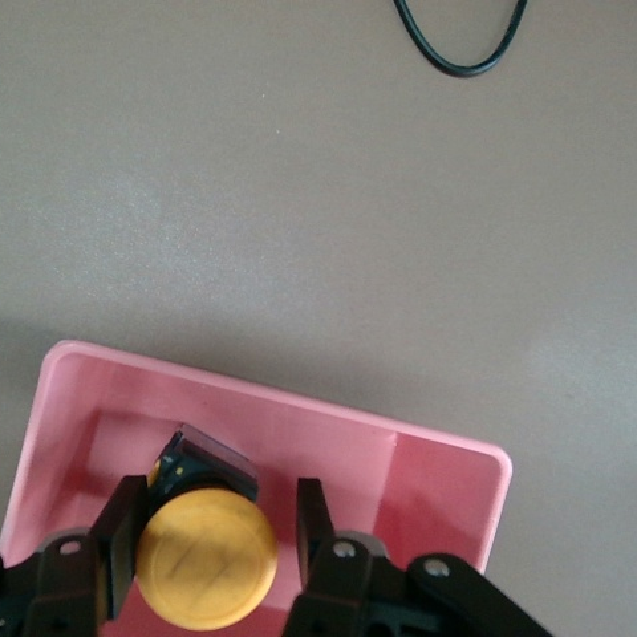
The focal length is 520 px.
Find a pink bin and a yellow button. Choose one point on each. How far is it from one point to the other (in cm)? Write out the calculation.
Pink bin: at (425, 490), depth ≈ 19.6 cm
Yellow button: at (207, 547), depth ≈ 14.2 cm
Difference in the image plane ≈ 7.8 cm
Depth difference = 19.6 − 14.2 = 5.4 cm
Straight-line distance = √(difference in the image plane² + depth difference²) = √(7.8² + 5.4²) = 9.5 cm
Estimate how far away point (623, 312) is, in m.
0.240
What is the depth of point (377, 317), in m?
0.225
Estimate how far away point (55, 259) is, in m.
0.209
